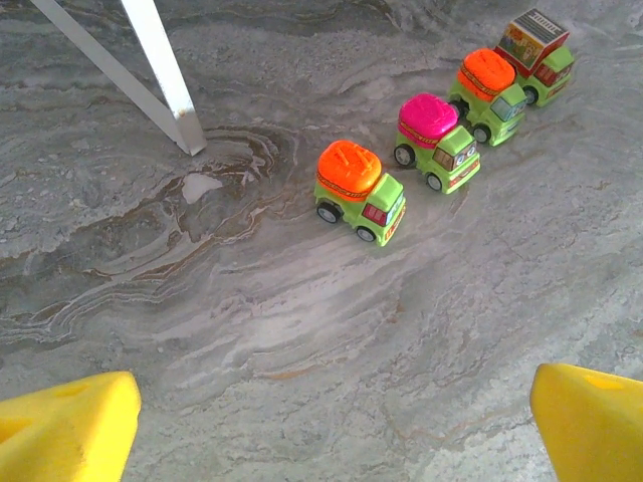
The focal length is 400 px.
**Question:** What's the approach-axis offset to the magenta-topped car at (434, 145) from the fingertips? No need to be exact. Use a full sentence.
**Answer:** Along the gripper's pointing direction, the magenta-topped car at (434, 145) lies ahead of the fingertips by 14 cm.

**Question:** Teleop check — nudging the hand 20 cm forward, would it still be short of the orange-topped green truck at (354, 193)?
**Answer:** nope

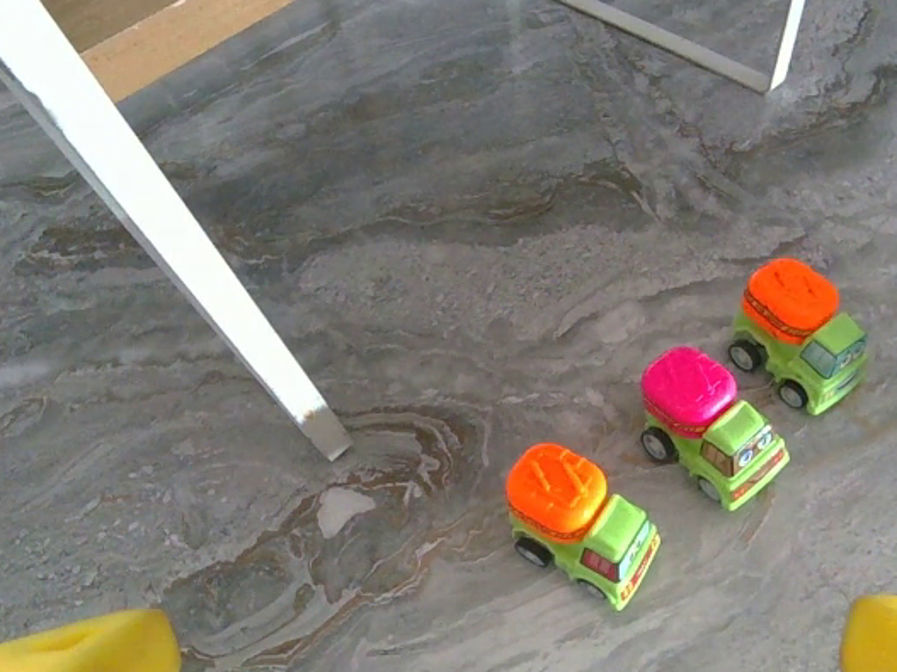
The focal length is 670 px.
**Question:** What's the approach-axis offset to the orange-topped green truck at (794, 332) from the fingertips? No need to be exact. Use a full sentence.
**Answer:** Along the gripper's pointing direction, the orange-topped green truck at (794, 332) lies ahead of the fingertips by 15 cm.

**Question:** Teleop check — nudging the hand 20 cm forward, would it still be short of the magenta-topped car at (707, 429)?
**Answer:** nope

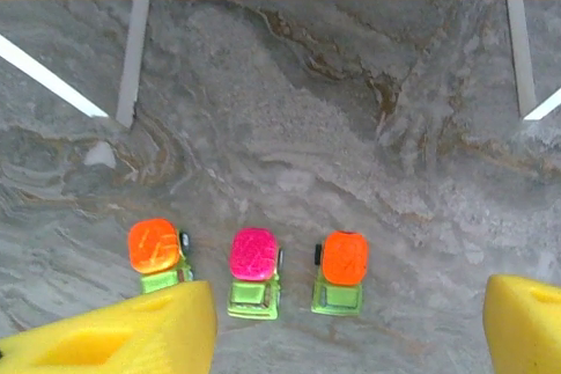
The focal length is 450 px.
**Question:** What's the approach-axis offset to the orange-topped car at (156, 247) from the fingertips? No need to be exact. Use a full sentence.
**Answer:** Along the gripper's pointing direction, the orange-topped car at (156, 247) lies ahead of the fingertips by 13 cm.

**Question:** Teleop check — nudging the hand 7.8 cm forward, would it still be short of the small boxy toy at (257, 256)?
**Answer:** yep

